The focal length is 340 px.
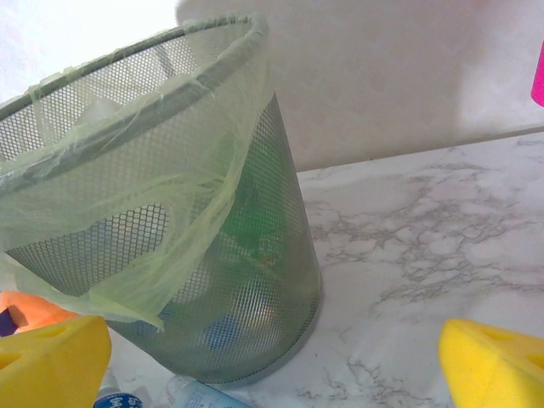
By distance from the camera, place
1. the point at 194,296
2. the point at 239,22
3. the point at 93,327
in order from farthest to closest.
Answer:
1. the point at 239,22
2. the point at 194,296
3. the point at 93,327

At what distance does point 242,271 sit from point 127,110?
0.143 meters

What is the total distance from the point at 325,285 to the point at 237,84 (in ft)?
0.910

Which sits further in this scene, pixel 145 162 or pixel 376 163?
pixel 376 163

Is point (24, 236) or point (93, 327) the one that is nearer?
point (93, 327)

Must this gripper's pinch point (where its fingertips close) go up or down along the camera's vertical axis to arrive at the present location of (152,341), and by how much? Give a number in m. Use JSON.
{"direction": "down", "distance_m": 0.071}

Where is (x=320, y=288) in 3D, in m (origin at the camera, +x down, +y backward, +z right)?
(0.089, -0.365, 0.053)

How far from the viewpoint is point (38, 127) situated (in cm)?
32.3

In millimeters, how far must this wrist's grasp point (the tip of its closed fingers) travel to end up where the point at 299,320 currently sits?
246

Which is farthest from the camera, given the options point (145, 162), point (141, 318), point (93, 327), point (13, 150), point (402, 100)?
point (402, 100)

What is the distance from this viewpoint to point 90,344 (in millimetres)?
86

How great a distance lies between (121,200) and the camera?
16.7 centimetres

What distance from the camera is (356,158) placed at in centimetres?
56.8

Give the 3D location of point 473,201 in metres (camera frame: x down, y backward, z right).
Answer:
(-0.006, -0.417, 0.254)

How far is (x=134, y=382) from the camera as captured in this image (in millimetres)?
373

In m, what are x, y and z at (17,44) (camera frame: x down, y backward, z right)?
(-0.251, -0.514, -0.394)

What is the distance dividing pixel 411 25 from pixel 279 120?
29.3 cm

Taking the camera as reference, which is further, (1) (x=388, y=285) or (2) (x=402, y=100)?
(2) (x=402, y=100)

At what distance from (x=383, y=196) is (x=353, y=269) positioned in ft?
0.435

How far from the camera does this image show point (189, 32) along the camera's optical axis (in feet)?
1.076

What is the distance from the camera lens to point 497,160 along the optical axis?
1.498 ft

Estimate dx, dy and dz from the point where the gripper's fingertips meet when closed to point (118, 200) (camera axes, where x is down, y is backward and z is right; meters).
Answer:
(-0.039, -0.073, -0.077)

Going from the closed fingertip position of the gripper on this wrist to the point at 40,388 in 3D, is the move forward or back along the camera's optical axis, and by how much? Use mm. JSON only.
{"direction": "back", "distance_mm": 25}

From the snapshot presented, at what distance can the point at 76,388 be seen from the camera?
81 millimetres

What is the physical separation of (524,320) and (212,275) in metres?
0.281

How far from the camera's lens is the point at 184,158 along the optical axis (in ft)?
0.554

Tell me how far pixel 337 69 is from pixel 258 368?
1.303ft
